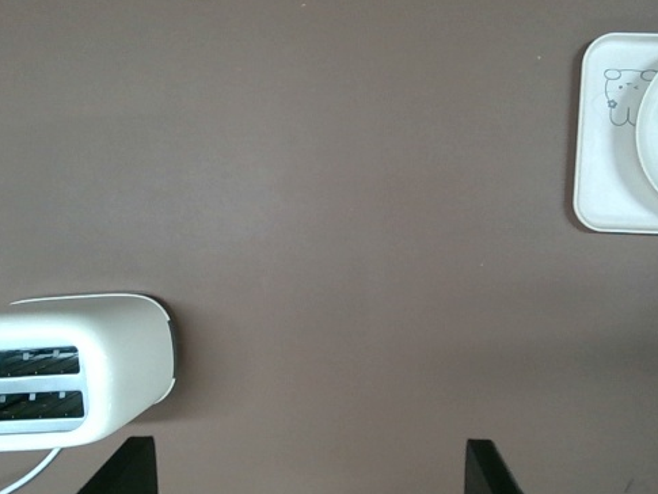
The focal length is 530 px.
The camera is separated from the tray at column 598, row 171 by 0.593 m.
The camera is separated from point column 276, row 86 by 0.624 m.
The camera is separated from point column 194, row 433 by 0.636 m.
The camera is separated from point column 460, row 390 by 0.611 m.
The camera is separated from point column 390, row 29 by 0.613 m.
The camera is separated from point column 573, row 426 by 0.600 m.
The distance from the camera to point column 40, row 8 is 0.644 m.
